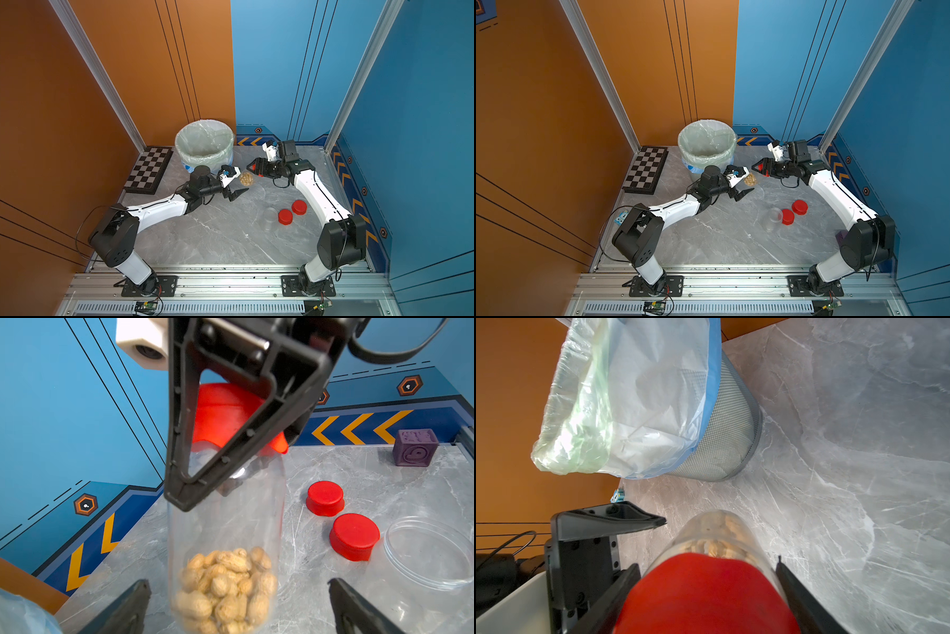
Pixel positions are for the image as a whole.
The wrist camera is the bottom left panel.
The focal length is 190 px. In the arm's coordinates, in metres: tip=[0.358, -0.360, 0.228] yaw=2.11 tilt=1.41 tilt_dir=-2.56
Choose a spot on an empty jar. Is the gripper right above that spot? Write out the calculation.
Empty jar: at (431, 553)
Going straight down, the gripper lands at: (252, 611)
Offset right in the image ≈ 0.153 m
Offset up in the image ≈ 0.053 m
Image right, in the arm's axes = (cos(yaw), sin(yaw)) = (cos(2.11), sin(2.11)) = (-0.513, 0.858)
Image up, in the arm's axes = (-sin(yaw), cos(yaw)) = (-0.858, -0.513)
Move = offset right × image right + offset up × image up = 0.153 × (-0.513, 0.858) + 0.053 × (-0.858, -0.513) = (-0.124, 0.104) m
Goal = tip + move = (0.358, -0.360) + (-0.124, 0.104) = (0.234, -0.256) m
Length of the move = √((-0.124)² + 0.104²) = 0.162 m
Lined up (within 0.02 m)? 0.162 ≥ 0.02, so no
